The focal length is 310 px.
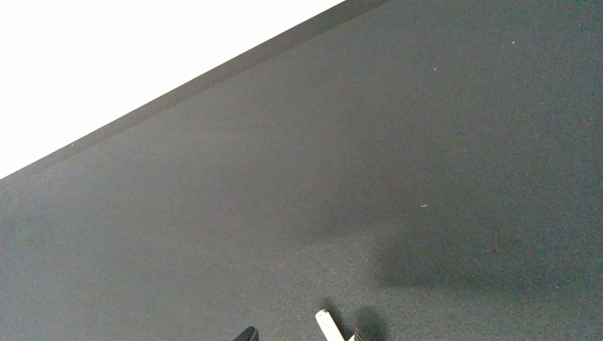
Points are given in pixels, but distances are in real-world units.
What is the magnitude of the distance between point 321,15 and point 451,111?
9.4 cm

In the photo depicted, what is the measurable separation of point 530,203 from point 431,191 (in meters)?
0.03

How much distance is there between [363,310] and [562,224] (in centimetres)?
8.1

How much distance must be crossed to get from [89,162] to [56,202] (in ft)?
0.18

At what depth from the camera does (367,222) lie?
0.14 m

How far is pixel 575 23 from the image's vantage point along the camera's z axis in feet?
0.39

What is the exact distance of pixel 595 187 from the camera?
105mm

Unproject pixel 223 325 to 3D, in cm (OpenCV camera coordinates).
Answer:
(-4.0, 8.2, 16.4)

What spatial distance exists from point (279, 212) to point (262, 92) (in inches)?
2.89

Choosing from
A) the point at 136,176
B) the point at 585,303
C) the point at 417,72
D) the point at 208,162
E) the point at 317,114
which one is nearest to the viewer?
the point at 585,303

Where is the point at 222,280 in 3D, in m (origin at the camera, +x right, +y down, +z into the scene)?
(-0.041, 0.060, 0.170)

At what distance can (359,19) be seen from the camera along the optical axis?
164mm

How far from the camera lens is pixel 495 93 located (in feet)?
0.41

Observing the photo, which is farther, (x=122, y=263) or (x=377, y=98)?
(x=122, y=263)

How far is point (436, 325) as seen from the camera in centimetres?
11.8

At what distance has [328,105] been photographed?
0.530ft

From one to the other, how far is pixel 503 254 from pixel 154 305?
0.19 metres

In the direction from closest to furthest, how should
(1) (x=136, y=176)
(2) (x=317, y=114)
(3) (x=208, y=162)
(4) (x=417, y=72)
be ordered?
(4) (x=417, y=72) → (2) (x=317, y=114) → (3) (x=208, y=162) → (1) (x=136, y=176)

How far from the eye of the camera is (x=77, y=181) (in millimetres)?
263

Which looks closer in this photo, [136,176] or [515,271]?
[515,271]

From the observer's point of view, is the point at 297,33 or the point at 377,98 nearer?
the point at 377,98

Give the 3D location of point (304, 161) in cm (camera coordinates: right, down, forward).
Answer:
(0.4, -0.5, 16.1)

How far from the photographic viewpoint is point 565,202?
0.354 feet
